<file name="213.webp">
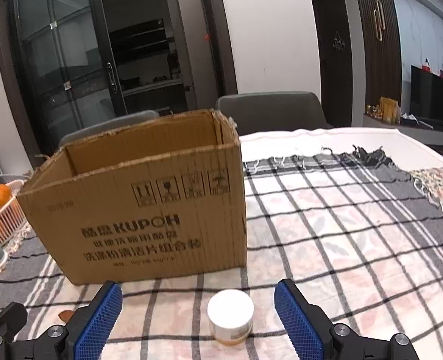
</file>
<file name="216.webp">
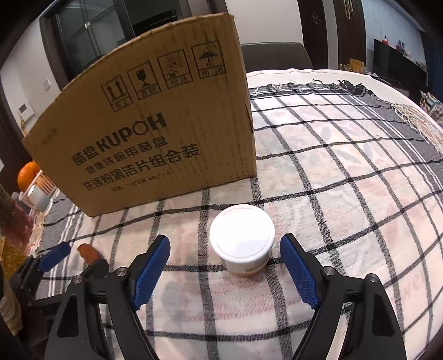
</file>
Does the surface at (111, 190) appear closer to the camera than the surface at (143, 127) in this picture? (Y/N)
N
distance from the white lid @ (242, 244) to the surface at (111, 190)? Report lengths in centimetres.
About 15 cm.
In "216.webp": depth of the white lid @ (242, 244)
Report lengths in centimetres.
9 cm from the camera.
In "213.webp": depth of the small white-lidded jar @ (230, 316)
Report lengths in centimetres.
The camera is 17 cm from the small white-lidded jar @ (230, 316).
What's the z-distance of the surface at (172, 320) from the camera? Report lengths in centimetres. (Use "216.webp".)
That's 10 cm.
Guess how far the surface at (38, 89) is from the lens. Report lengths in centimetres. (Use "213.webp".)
Close to 122 cm.
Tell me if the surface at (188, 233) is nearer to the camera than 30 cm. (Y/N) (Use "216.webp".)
Y
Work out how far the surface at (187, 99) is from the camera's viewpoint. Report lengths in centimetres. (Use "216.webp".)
10 cm from the camera.
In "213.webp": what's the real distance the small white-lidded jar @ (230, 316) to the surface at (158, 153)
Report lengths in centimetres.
It comes to 24 cm.
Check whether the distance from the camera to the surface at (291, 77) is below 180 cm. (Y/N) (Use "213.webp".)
Y
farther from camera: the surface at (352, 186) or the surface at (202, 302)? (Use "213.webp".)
That's the surface at (352, 186).
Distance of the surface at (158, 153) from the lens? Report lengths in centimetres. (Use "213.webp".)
It's 32 cm away.
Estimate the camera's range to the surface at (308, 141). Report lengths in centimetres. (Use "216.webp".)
Approximately 20 cm.
